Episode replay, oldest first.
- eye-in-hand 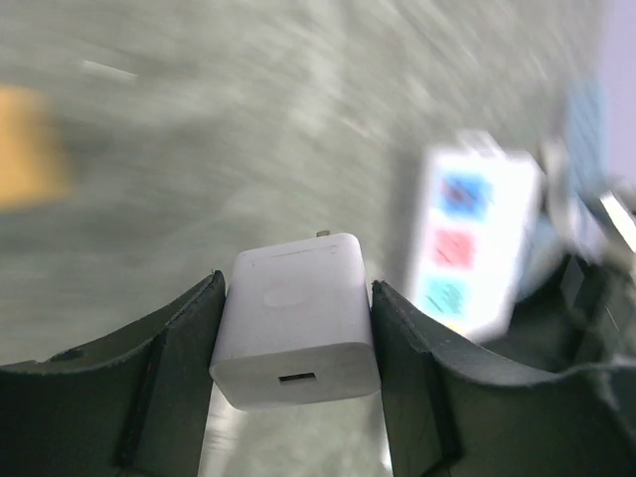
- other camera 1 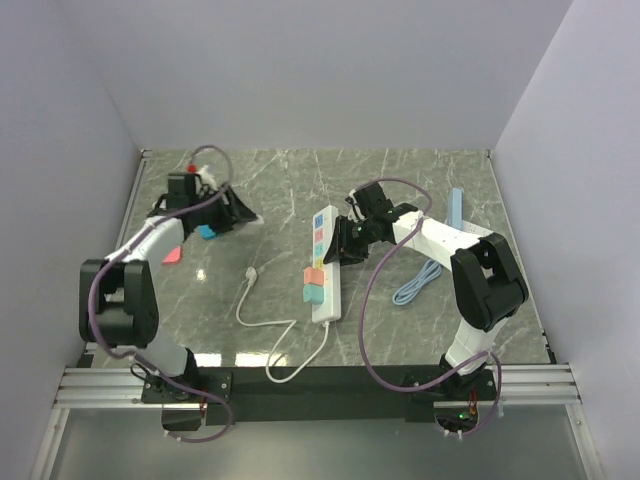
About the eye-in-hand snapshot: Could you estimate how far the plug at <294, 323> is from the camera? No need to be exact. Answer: 12 cm
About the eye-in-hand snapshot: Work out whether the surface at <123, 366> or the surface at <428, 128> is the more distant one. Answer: the surface at <428, 128>
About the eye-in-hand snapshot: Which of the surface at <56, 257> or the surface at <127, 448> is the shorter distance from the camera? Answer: the surface at <127, 448>
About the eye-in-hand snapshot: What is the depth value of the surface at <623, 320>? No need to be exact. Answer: 27 cm
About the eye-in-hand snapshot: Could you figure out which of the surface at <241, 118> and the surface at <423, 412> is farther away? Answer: the surface at <241, 118>
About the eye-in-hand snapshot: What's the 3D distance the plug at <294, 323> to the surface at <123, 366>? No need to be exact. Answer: 6 cm
